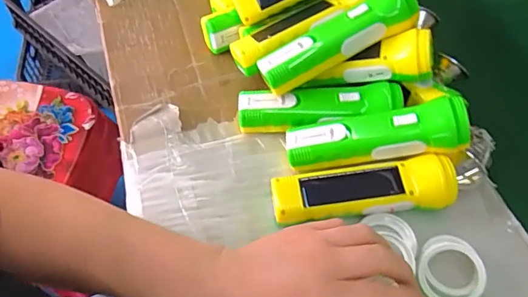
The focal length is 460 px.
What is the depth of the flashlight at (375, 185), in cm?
41.9
